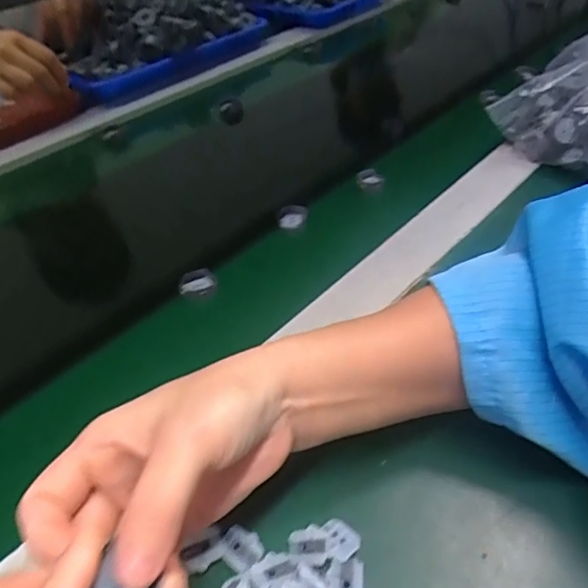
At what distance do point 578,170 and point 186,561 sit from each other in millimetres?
466

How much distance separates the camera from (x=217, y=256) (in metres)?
1.11

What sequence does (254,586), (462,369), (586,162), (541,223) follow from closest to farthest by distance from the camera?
(254,586)
(462,369)
(541,223)
(586,162)

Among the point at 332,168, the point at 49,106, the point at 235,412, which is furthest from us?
the point at 332,168

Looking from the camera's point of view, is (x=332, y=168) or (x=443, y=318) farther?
(x=332, y=168)

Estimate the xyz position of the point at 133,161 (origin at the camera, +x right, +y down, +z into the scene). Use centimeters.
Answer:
(-28.1, -23.2, 93.7)

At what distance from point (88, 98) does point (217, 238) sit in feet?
1.35

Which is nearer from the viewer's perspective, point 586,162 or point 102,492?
point 102,492

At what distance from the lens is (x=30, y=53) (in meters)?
0.61

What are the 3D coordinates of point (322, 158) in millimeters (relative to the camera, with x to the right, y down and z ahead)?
(64, -300, 1187)

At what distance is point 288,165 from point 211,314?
2.387 ft

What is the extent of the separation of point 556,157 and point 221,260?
2.419 ft

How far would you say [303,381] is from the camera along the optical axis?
0.827ft

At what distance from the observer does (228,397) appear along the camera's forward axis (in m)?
0.22

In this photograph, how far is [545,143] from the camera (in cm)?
51.5

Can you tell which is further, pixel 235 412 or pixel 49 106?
pixel 49 106

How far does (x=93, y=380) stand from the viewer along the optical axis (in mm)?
406

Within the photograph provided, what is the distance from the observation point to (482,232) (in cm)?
45.2

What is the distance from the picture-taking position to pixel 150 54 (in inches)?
29.46

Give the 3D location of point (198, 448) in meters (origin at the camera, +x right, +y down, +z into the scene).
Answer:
(-0.036, 0.057, 0.199)

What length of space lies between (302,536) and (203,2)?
2.611 ft

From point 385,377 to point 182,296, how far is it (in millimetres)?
214

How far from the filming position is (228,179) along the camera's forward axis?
0.99 m
